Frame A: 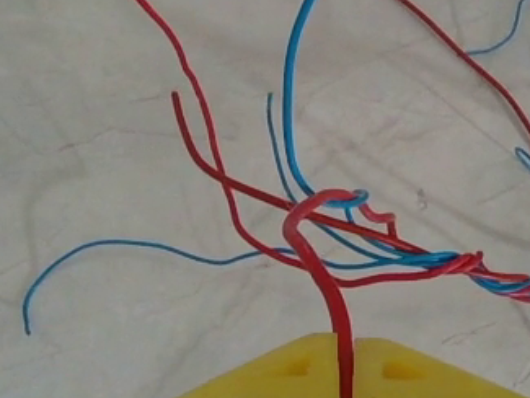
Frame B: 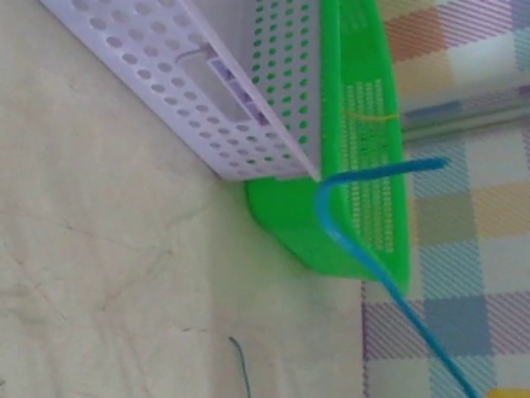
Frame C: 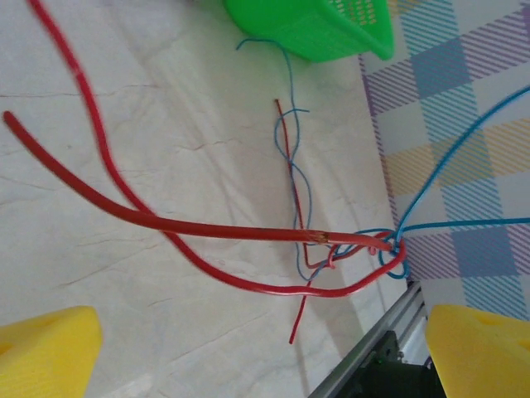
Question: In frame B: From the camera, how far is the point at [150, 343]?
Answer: Approximately 33.7 centimetres.

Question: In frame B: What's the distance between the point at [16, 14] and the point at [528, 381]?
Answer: 75.2 centimetres or so.

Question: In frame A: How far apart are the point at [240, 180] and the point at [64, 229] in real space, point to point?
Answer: roughly 8.5 centimetres

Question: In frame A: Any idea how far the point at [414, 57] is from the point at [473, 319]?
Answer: ~14.7 centimetres

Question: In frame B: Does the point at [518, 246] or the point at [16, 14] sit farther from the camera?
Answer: The point at [518, 246] is deeper.

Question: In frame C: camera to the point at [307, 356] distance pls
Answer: The depth is 31.3 centimetres.

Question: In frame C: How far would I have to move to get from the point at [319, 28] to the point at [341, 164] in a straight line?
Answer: About 20.3 centimetres apart.

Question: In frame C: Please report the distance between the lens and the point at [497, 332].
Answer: I'd say 7.2 centimetres.

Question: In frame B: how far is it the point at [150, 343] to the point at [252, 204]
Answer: About 18.7 centimetres.

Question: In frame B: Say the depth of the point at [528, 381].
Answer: 75.3 centimetres or so.

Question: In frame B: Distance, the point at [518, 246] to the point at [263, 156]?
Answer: 57.4 centimetres

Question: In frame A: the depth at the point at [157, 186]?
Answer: Maybe 32.4 centimetres.

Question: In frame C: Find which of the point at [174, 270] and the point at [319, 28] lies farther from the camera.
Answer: It's the point at [319, 28].

